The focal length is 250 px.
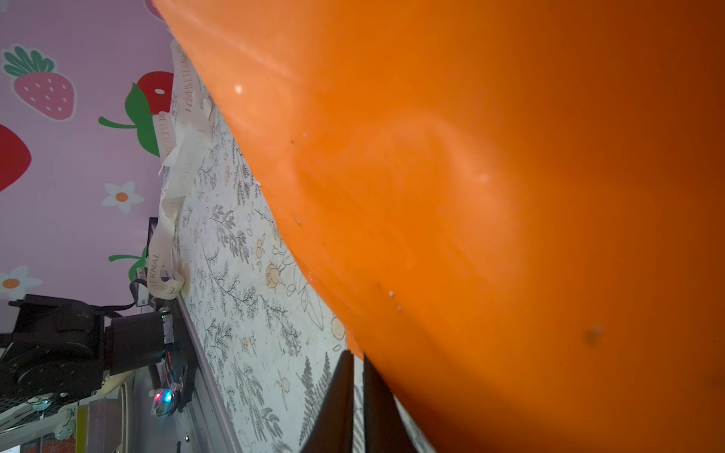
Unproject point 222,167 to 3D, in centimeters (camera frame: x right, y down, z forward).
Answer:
(-14.0, -5.2, 26.3)

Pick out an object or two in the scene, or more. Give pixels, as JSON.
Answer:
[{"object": "bouquet", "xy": [471, 197]}]

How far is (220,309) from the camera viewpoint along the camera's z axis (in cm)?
25.0

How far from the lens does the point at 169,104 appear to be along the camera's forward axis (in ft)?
1.714

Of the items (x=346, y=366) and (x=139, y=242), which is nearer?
(x=346, y=366)

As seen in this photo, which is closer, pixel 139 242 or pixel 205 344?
pixel 205 344

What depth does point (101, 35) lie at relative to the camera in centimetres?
43.5

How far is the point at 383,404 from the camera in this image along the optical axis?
67mm

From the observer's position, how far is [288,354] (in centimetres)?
16.2

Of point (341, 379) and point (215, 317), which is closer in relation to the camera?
point (341, 379)

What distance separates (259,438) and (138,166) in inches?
22.27

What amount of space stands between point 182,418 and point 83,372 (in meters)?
0.118

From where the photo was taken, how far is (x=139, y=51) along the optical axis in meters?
0.471

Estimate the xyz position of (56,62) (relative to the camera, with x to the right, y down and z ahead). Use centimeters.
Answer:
(-49.0, -24.1, 41.3)

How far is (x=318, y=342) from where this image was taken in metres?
0.141

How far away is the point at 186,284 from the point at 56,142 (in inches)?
14.55

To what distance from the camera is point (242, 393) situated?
0.208 meters

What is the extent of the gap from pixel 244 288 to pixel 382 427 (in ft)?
0.594
